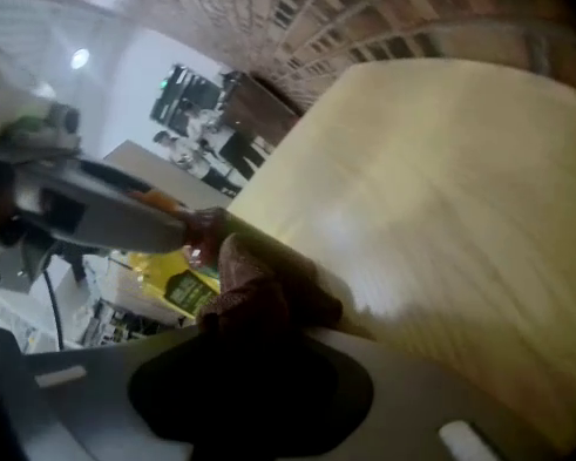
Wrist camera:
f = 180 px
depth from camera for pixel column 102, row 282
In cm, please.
about 176 centimeters
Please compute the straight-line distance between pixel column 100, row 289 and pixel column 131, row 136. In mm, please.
about 4279 millimeters
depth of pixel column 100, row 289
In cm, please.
about 188 centimeters
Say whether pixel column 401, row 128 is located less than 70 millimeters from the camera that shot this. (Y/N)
N
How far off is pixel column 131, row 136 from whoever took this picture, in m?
about 3.50 meters
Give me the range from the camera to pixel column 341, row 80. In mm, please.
about 333 millimeters
